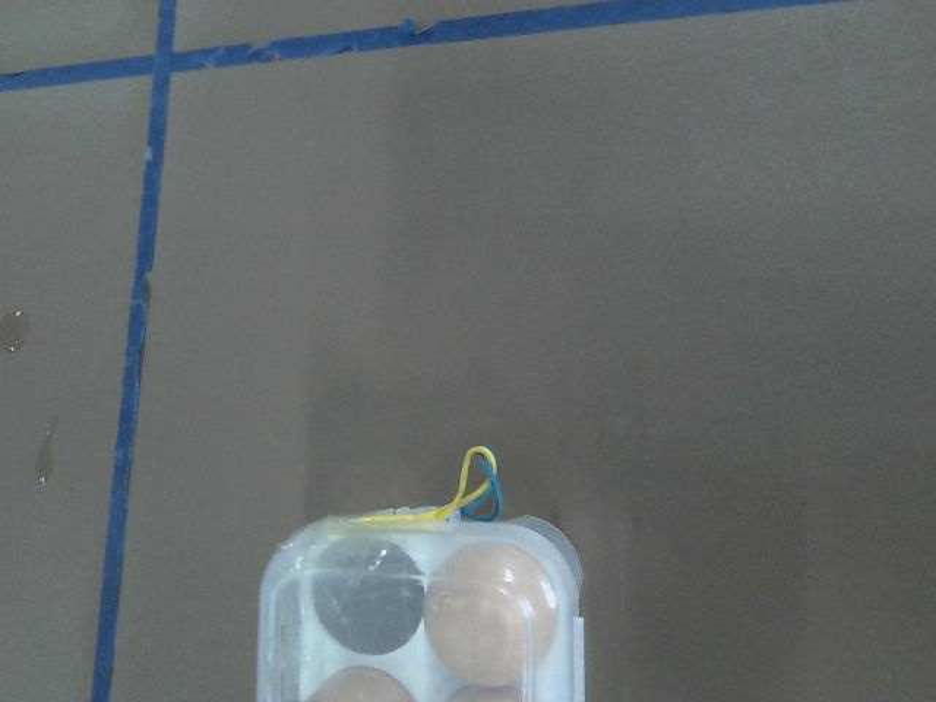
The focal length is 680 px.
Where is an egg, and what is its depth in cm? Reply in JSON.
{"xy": [492, 610], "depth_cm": 20.6}
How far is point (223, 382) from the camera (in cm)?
30.2
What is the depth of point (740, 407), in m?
0.241
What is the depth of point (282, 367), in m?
0.294
